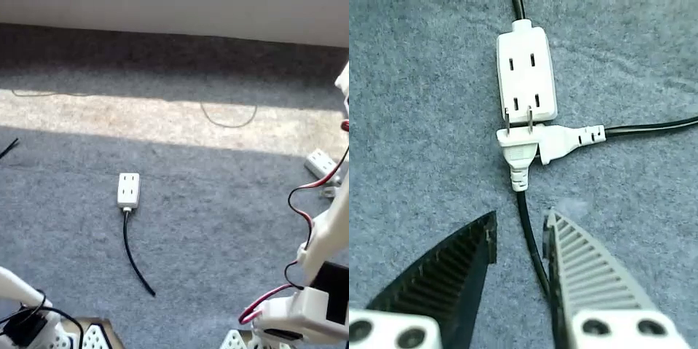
viewer distance to the two-prong plug @ <518, 151> (metres):
0.188
nearer of the spot at pixel <694, 183> and the spot at pixel <395, 188>:
spot at pixel <694, 183>
range to the crosswise plug @ <566, 140> (metres):
0.193
the outlet block @ <526, 72> z-depth (metres):
0.179
additional distance the spot at pixel <410, 73> beyond the spot at pixel <660, 12> (metres):
0.030
measured distance the two-prong plug @ <518, 151> to the crosswise plug @ <566, 140> (metres):
0.030
